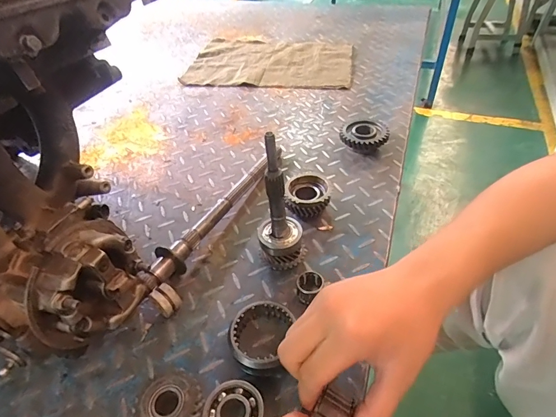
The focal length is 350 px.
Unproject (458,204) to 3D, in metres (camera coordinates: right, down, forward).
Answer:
(0.713, -0.017, 1.403)

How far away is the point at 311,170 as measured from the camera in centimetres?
57.4

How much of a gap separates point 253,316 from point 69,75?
1.125ft

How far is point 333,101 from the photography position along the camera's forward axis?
0.727 m

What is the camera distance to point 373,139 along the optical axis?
576 mm

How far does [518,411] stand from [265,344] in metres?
0.297

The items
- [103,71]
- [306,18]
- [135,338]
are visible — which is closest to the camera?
[135,338]

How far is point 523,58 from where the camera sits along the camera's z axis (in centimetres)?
211.6

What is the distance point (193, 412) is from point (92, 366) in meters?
0.132

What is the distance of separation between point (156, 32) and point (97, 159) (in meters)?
0.603

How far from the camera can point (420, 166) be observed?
1.603 metres

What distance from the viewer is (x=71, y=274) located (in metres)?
0.296

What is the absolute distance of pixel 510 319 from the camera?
360 mm

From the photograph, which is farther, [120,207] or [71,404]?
[120,207]

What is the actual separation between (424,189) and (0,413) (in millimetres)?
1486

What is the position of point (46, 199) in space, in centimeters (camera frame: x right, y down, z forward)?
(-25.4, -1.0, 38.8)

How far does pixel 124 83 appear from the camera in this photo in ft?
2.732

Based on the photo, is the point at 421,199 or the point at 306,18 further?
the point at 421,199

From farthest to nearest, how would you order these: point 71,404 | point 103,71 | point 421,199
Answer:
point 421,199 > point 103,71 > point 71,404

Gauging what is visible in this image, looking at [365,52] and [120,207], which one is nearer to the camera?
[120,207]

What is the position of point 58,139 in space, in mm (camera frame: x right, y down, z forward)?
(-251, -79, 405)

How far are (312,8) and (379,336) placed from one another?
115.0 cm

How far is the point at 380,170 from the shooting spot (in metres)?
0.556
